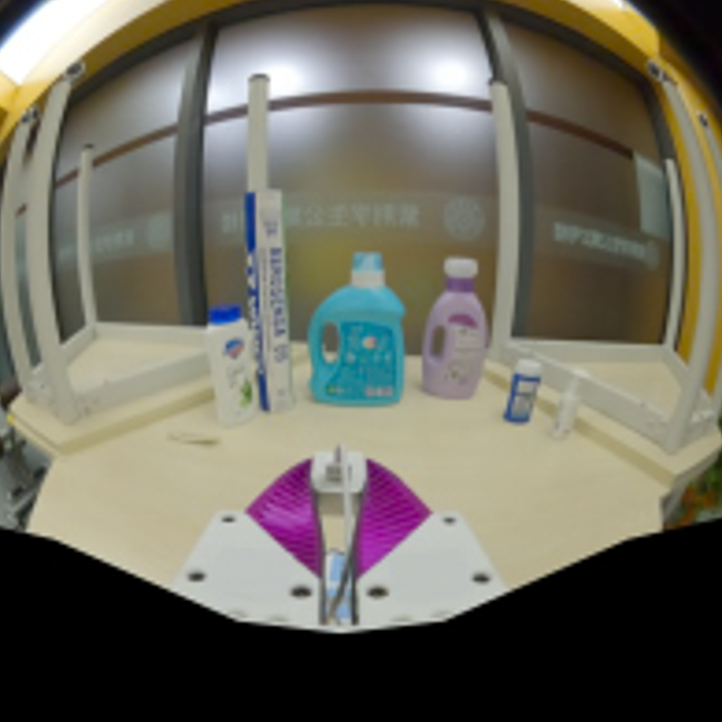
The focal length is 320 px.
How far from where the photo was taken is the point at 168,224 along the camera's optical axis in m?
0.864

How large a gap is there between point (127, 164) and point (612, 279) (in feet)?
5.844

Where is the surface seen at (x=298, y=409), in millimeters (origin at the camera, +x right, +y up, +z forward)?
(-117, -92, 600)

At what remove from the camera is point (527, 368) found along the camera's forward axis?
1.685 feet

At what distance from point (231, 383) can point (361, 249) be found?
554mm

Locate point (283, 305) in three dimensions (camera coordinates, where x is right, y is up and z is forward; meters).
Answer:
(-0.131, 0.093, 0.530)

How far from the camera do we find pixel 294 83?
0.679 metres

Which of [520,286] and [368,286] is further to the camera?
[520,286]

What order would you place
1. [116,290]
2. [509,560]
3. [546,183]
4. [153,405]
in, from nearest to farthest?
[509,560] → [153,405] → [546,183] → [116,290]

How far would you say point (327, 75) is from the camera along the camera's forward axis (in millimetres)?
667

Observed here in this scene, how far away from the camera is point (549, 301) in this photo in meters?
0.885

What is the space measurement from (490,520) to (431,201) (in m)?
0.791

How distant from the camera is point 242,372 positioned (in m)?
0.525

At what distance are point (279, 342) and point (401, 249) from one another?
498 millimetres

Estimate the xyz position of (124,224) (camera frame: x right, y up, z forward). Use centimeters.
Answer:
(-86.6, 49.1, 86.9)

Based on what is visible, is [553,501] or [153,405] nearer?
[553,501]

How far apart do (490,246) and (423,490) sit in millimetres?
726

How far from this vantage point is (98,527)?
0.257 metres

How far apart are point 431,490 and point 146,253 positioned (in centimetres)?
112.6

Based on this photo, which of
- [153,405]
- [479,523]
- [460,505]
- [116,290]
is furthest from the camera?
[116,290]

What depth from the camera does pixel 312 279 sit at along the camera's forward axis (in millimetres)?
920

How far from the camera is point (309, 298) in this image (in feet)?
3.091

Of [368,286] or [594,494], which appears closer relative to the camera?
[594,494]
